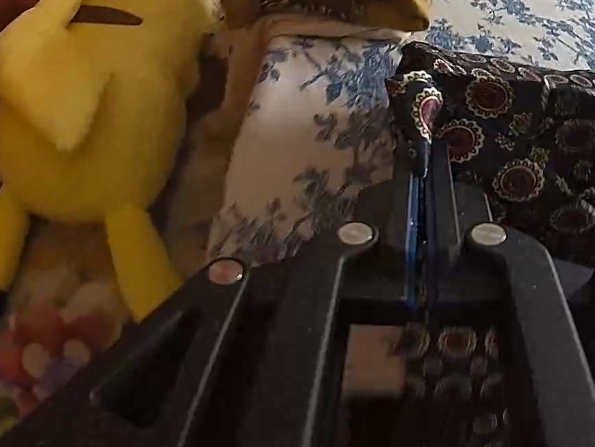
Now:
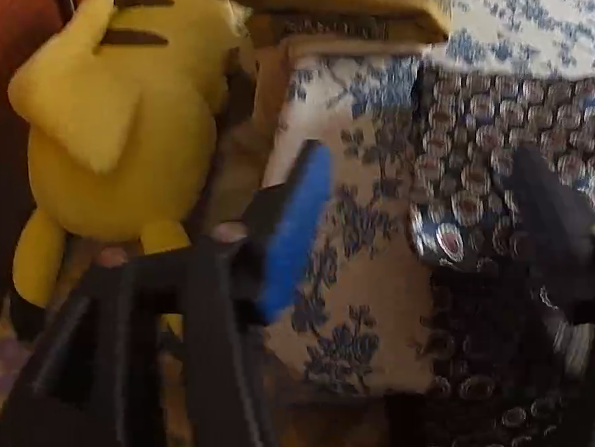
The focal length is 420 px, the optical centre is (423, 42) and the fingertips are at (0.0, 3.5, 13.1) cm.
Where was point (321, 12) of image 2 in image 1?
out of view
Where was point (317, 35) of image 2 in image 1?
[294, 16]
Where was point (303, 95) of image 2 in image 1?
[277, 76]
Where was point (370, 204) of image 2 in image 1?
[341, 190]
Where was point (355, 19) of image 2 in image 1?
[334, 1]
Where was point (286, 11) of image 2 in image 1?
out of view
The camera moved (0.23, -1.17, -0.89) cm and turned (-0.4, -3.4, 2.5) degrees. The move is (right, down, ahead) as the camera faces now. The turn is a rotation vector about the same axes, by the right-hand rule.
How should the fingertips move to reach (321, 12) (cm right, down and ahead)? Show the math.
In image 1: out of view, so can't triangulate
Estimated depth: about 29.4 cm
Right of the camera: about -7.3 cm
Down from the camera: about -2.2 cm
Offset = (right, down, depth) - fingertips = (-7.3, -2.2, 29.4) - (0.0, 3.5, 13.1) = (-7.3, -5.7, 16.3) cm
Would closing now pinch that exact spot? no
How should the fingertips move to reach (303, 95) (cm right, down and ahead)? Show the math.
In image 1: (277, 76)
Lens distortion: small
Corrected for the turn = (277, 76) rotated by (0.4, 3.4, -2.5) degrees = (306, 78)
Shift in y = 78 - 95 = -17 px
Pixels from centre = 78 - 42 = 36 px
Depth = (focal length * move down - pixels from centre * move ahead) / shift = (420 * (-1.17) - 36 * (-0.89)) / (-17) = (-491.4 - (-32.04)) / (-17) = -459.36 / (-17) = 27.0 cm
Right of the camera: about -8.0 cm
Down from the camera: about 3.5 cm
Offset = (right, down, depth) - fingertips = (-8.0, 3.5, 27.0) - (0.0, 3.5, 13.1) = (-8.0, 0.0, 13.9) cm
Would closing now pinch that exact spot? no
